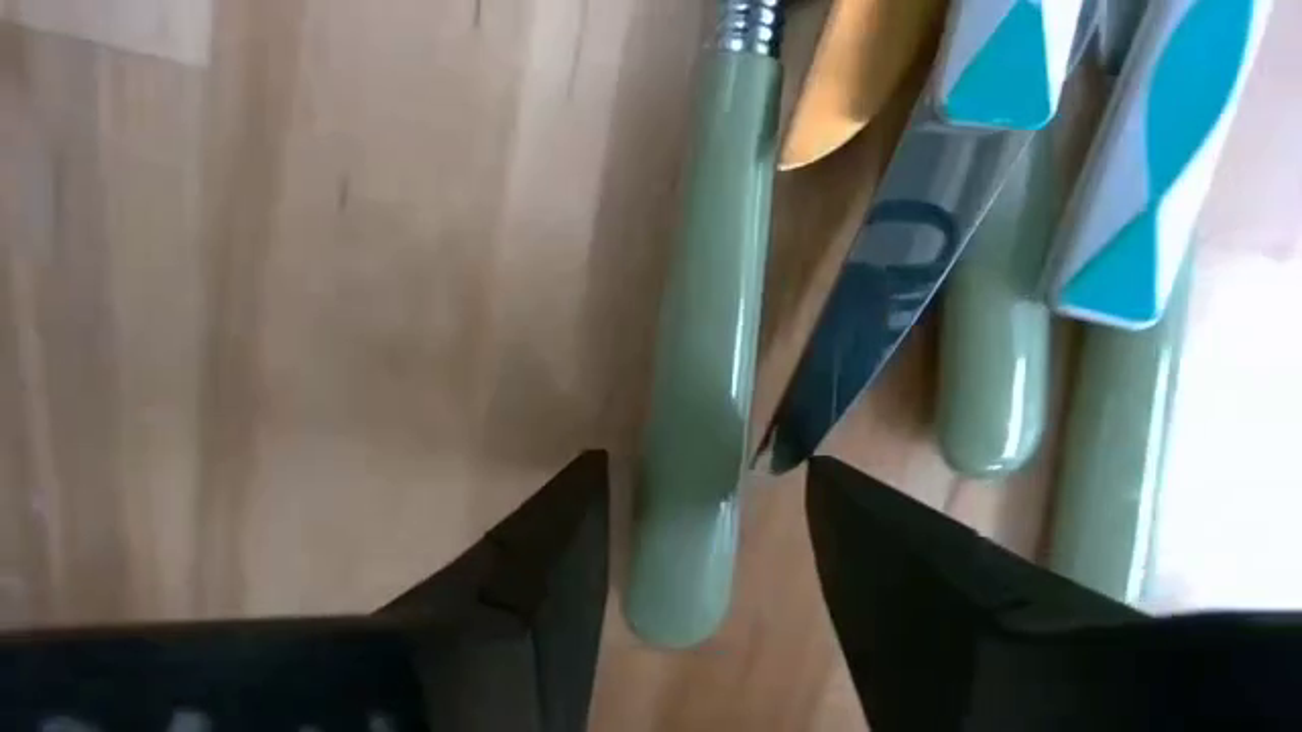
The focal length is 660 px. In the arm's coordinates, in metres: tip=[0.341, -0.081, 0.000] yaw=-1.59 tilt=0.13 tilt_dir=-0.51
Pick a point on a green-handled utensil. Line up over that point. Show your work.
Green-handled utensil: pixel (698, 346)
Going straight down, the gripper lands at: (726, 477)
Error right in the picture ≈ -0.005 m
Error up in the picture ≈ 0.023 m
Picture right, in the arm's axes = (cos(yaw), sin(yaw)) = (cos(-1.59), sin(-1.59)) = (-0.019, -1.000)
Picture up, in the arm's axes = (-sin(yaw), cos(yaw)) = (1.000, -0.019)
Move = error right · picture right + error up · picture up = -0.005 · (-0.019, -1.000) + 0.023 · (1.000, -0.019) = (0.023, 0.005) m
Goal = tip + move = (0.341, -0.081) + (0.023, 0.005) = (0.364, -0.076) m
Length of the move = √(0.023² + 0.005²) = 0.024 m
Lined up before the move (within 0.02 m)? 0.024 ≥ 0.02, so no
